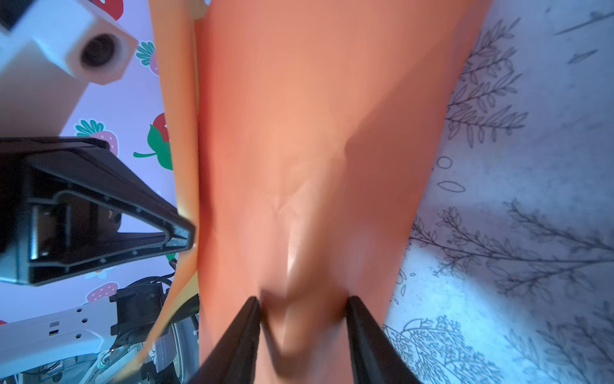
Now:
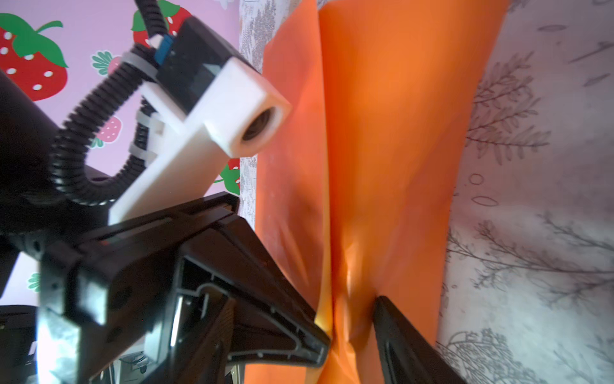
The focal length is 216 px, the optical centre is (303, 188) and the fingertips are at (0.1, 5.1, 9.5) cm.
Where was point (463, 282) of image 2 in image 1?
[422, 270]
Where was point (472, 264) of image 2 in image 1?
[433, 252]
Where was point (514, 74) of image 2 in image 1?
[496, 44]
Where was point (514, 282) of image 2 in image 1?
[474, 270]
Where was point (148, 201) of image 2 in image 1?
out of view
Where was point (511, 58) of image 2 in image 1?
[495, 25]
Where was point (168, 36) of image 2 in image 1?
out of view
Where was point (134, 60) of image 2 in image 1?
out of view
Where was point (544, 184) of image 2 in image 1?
[514, 170]
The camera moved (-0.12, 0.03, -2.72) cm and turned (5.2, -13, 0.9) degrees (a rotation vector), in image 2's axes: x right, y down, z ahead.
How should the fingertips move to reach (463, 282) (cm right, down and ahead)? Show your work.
Match in image 1: (422, 270)
Lens distortion: small
With the camera's turn undone = (422, 270) rotated by (-5.2, 13, -0.9) degrees = (506, 308)
Parallax in x = 506 - 463 = 43 px
Pixels from centre = 506 - 303 = 203 px
Depth = (focal length * move right - pixels from centre * move ahead) / parallax = (216 * (-0.12) - 203 * (-2.72)) / 43 = (-25.92 - (-552.16)) / 43 = 526.24 / 43 = 12.2 cm
Right of the camera ~ 9.1 cm
Down from the camera ~ 5.0 cm
Offset = (right, down, depth) - fingertips = (9.1, 5.0, 12.2) - (0.1, 5.1, 9.5) = (9.0, -0.1, 2.7) cm
Would the fingertips close on that exact spot? no
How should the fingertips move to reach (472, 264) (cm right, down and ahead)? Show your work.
Match in image 1: (433, 252)
Lens distortion: small
With the camera's turn undone = (433, 252) rotated by (-5.2, 13, -0.9) degrees = (520, 286)
Parallax in x = 520 - 472 = 48 px
Pixels from centre = 520 - 303 = 217 px
Depth = (focal length * move right - pixels from centre * move ahead) / parallax = (216 * (-0.12) - 217 * (-2.72)) / 48 = (-25.92 - (-590.24)) / 48 = 564.32 / 48 = 11.8 cm
Right of the camera ~ 9.3 cm
Down from the camera ~ 3.9 cm
Offset = (right, down, depth) - fingertips = (9.3, 3.9, 11.8) - (0.1, 5.1, 9.5) = (9.2, -1.2, 2.3) cm
Would the fingertips close on that exact spot? no
